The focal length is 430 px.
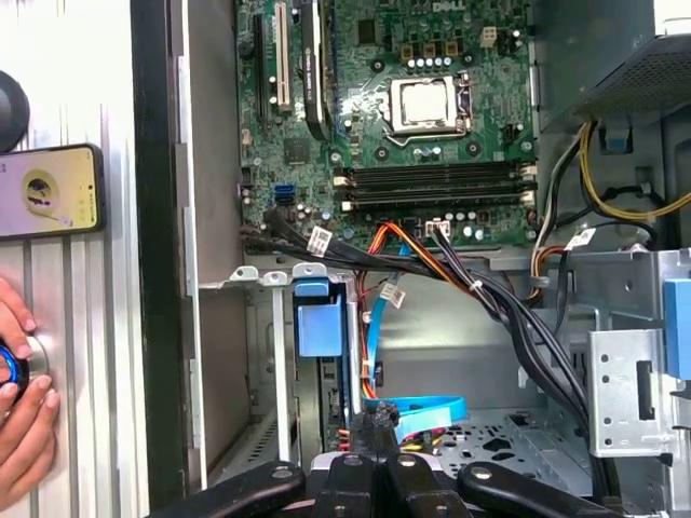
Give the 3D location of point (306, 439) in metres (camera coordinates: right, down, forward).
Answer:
(-0.021, 0.092, 0.223)

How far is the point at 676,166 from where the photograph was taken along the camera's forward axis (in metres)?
0.337

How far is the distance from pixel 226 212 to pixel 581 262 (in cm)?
25.3

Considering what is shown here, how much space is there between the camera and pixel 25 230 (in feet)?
1.258

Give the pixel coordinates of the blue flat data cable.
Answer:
[427,410]

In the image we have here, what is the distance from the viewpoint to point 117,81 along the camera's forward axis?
0.390 m

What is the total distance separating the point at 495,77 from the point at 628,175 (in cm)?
13.9

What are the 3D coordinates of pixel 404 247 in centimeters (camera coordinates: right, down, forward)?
(4.3, -1.2, 31.6)

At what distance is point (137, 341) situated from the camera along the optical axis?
0.387 metres

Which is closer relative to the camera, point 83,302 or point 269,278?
point 269,278

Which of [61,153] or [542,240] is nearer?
[542,240]

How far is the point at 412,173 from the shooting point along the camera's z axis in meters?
0.348

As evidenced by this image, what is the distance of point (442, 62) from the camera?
35.2cm

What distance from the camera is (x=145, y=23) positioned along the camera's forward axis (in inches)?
8.16

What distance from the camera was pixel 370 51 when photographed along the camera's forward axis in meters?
0.358

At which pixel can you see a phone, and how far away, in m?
[49, 193], 0.381 m

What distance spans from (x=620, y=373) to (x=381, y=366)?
18.6 centimetres

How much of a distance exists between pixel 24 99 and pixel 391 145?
343 mm

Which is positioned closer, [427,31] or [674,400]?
[674,400]
